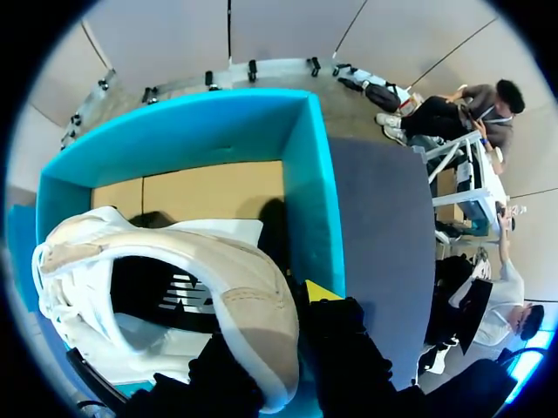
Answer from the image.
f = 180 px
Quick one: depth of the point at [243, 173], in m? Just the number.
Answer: 0.236
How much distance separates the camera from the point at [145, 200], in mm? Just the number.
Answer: 204
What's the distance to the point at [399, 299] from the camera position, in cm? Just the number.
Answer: 27.4
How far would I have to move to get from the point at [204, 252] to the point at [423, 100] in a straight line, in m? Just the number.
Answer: 1.972
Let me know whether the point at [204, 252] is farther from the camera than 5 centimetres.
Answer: yes
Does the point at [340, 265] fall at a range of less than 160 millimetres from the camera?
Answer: yes
